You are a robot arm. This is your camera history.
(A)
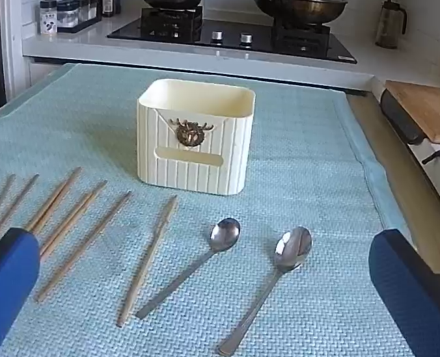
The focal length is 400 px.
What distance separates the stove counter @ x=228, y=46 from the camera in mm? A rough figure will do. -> 1095 millimeters
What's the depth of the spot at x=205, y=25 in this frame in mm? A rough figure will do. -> 1351 millimeters
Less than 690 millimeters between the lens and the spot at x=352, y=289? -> Yes
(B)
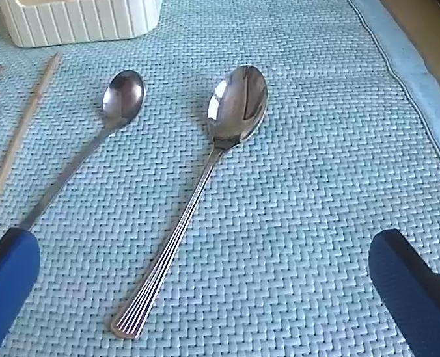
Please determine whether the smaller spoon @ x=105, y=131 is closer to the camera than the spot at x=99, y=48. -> Yes
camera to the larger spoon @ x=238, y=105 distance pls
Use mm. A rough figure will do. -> 267 millimeters
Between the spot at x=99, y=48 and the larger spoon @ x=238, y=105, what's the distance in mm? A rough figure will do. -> 161 millimeters
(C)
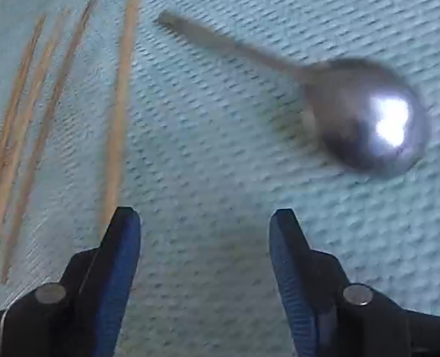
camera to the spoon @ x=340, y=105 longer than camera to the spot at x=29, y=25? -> No
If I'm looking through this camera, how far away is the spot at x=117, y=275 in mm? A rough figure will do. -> 92 millimeters
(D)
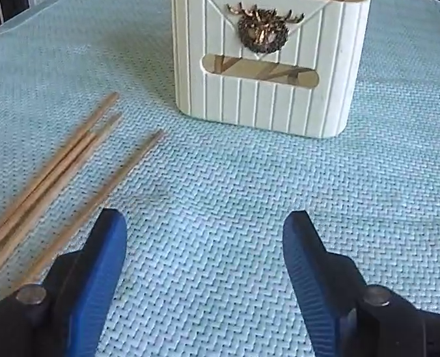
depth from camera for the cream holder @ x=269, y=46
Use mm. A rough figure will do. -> 290 millimeters
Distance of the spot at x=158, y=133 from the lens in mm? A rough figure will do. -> 339 millimeters
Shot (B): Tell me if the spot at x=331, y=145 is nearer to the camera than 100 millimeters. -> No
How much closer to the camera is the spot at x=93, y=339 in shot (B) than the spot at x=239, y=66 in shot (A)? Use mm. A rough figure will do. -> 832 millimeters
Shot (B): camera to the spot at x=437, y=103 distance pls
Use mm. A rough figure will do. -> 288 millimeters
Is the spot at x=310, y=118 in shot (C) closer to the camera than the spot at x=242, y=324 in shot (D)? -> Yes
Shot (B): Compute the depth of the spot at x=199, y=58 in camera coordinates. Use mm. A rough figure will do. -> 333 millimeters
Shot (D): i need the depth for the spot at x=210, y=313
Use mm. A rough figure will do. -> 220 millimeters
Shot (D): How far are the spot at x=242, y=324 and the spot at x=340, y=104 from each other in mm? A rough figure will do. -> 195 millimeters
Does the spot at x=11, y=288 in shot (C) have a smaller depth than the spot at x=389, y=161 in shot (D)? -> Yes
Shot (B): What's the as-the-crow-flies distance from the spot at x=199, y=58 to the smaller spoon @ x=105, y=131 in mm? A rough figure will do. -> 109 millimeters
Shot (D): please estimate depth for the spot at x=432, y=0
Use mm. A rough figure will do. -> 659 millimeters
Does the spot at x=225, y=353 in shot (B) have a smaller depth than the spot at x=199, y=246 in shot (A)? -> Yes
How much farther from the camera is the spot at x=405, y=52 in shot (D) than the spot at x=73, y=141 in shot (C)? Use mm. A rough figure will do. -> 257 millimeters
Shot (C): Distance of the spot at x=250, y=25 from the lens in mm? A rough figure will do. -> 175 millimeters
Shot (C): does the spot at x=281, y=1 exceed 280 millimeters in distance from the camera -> No
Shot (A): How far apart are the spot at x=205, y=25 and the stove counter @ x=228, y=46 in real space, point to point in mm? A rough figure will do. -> 315 millimeters
